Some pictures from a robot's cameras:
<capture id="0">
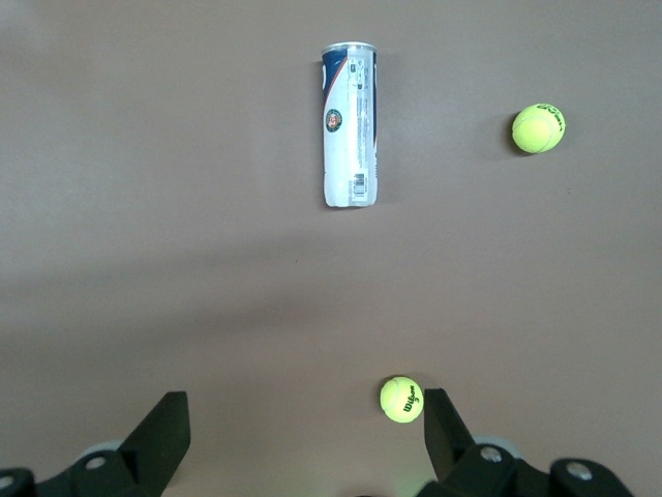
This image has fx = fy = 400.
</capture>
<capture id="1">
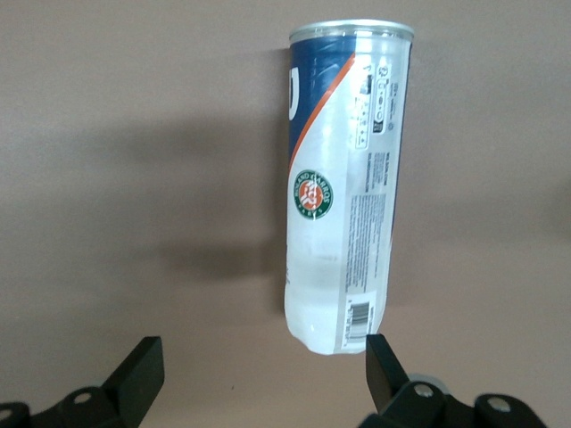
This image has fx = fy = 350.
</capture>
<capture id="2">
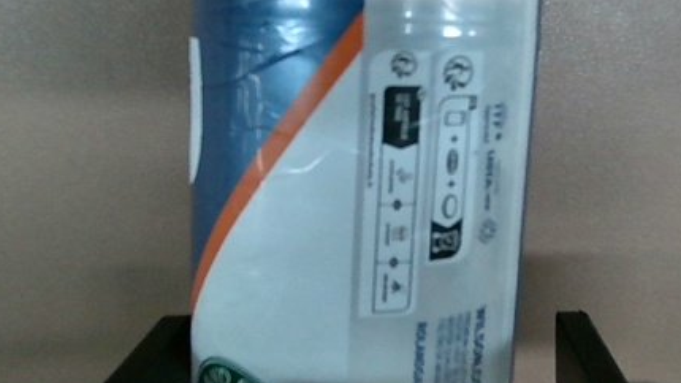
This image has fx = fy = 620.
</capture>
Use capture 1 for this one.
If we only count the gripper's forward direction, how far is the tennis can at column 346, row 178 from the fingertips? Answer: around 46 mm
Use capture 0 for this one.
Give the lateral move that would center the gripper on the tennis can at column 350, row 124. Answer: 36 mm right
